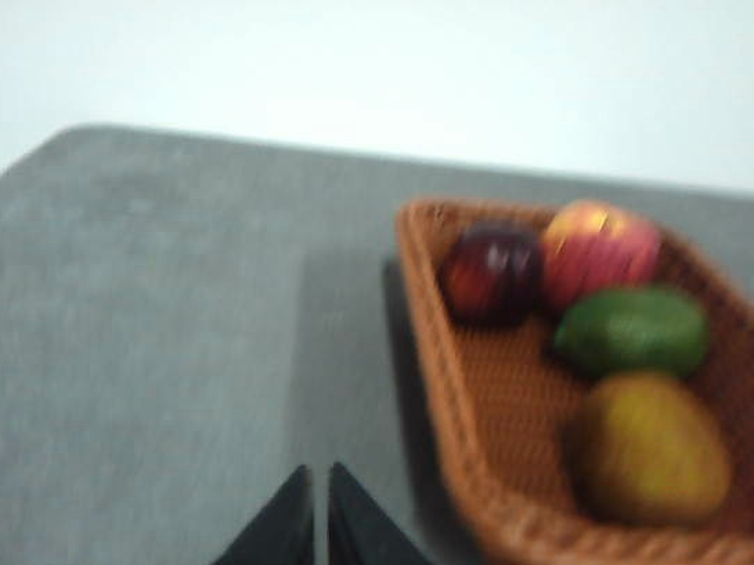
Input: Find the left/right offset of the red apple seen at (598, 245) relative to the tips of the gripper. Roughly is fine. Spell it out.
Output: Sixteen centimetres right
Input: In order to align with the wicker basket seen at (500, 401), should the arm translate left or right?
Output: Right
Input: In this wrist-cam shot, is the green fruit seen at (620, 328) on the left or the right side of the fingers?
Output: Right
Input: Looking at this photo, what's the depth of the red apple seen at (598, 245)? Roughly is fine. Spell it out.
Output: Thirty-seven centimetres
